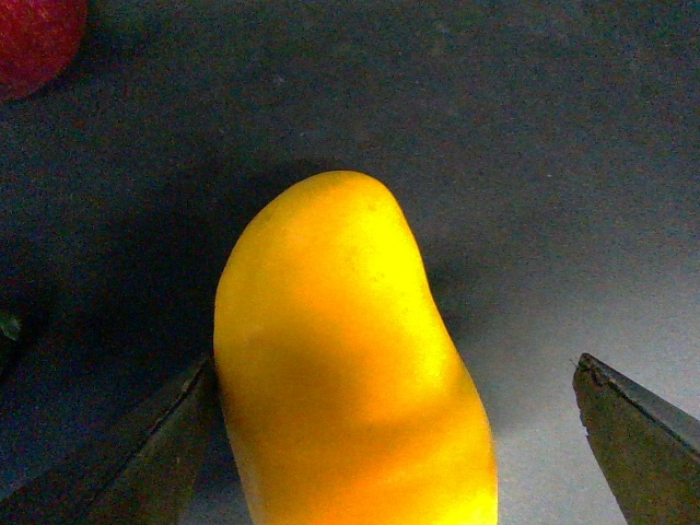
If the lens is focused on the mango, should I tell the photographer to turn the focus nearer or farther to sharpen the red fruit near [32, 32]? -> farther
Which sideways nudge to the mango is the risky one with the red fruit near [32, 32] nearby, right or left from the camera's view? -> left
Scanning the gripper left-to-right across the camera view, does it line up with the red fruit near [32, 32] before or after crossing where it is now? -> before
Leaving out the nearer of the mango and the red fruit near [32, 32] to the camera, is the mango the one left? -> no
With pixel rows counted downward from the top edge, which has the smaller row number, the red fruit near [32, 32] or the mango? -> the red fruit
